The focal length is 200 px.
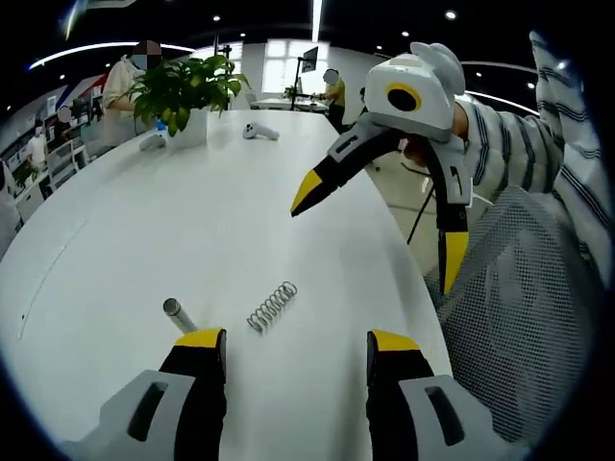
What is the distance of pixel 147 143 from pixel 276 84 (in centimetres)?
493.6

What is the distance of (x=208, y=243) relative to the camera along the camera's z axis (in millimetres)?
224

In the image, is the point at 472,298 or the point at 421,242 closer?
the point at 472,298

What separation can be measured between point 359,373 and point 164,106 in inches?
26.25

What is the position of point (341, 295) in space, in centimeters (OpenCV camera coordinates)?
(3.8, 5.5, 19.0)

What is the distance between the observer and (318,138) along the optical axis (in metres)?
0.682

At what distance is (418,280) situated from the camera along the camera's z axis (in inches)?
8.33

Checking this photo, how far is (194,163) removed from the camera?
1.373 feet

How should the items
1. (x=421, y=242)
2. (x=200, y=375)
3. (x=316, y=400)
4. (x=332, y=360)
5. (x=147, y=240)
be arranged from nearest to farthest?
(x=200, y=375) → (x=316, y=400) → (x=332, y=360) → (x=147, y=240) → (x=421, y=242)

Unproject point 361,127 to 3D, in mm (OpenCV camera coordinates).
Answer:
(58, -110, 172)

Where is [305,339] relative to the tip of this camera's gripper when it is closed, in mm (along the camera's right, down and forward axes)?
(-1, 24, 37)

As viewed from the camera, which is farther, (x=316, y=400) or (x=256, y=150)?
(x=256, y=150)

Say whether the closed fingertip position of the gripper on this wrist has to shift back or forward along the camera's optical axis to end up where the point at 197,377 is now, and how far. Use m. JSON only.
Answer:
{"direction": "back", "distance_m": 0.058}

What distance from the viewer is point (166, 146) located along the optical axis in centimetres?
55.7

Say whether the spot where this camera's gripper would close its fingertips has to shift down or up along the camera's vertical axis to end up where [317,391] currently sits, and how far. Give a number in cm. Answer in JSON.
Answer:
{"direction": "down", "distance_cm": 5.4}

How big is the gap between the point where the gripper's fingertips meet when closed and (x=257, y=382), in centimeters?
6.0

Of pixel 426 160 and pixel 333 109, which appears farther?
pixel 333 109

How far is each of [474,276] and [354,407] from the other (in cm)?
18.7

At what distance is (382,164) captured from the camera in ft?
10.237

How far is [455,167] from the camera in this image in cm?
12.4

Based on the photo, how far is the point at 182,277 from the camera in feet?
0.600

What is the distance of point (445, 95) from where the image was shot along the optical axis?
8.9 cm

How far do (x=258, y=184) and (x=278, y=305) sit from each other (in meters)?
0.240

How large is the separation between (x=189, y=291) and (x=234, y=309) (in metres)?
0.051

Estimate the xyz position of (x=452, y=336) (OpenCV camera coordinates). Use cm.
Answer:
(17.8, 11.6, 17.2)

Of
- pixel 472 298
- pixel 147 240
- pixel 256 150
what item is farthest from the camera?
pixel 256 150

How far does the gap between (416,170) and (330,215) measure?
12.240 feet
